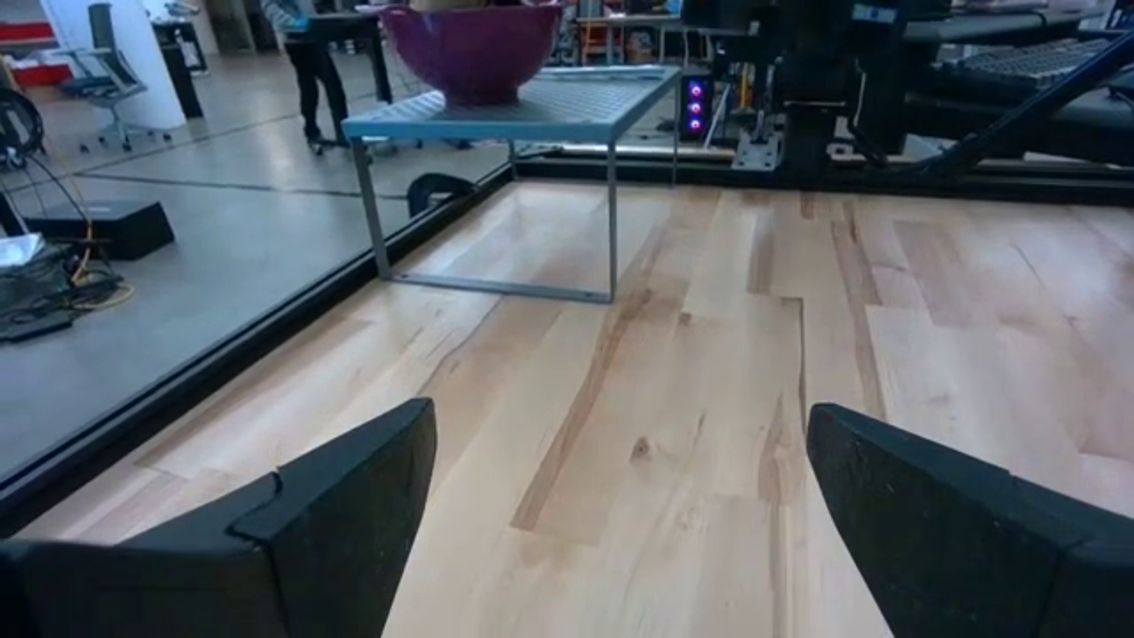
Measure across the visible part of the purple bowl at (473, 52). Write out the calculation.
Actual size ≈ 13.9 cm
Opposite edges: (401, 55), (548, 53)
Size in the image = √((548 − 401)² + (55 − 53)²) = 147 px
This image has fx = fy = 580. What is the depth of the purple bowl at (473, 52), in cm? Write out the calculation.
Depth = focal length × actual size ÷ size in the image = 580 × 13.9 ÷ 147 = 54.8 cm
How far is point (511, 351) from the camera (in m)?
0.49
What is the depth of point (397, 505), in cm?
8.9
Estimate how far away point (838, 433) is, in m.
0.10
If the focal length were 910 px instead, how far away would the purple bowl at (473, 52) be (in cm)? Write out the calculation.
Depth = focal length × actual size ÷ size in the image = 910 × 13.9 ÷ 147 = 86.0 cm
